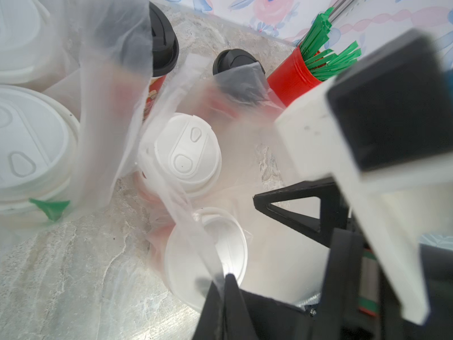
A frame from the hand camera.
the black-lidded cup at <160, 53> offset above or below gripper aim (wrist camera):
10.3 centimeters up
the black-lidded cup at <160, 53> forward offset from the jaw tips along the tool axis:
17.5 centimeters
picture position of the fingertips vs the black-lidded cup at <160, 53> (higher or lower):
lower
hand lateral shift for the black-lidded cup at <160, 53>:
7.2 centimeters to the left
